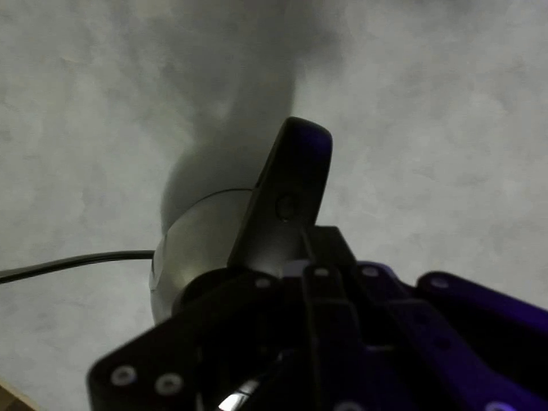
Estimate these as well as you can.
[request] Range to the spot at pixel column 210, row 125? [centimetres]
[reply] 45.8 cm
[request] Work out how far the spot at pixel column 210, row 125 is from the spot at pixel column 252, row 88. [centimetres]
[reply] 6.1 cm
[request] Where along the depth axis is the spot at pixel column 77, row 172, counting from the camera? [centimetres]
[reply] 45.1 cm
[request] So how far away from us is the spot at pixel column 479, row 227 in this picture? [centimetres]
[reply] 48.9 cm
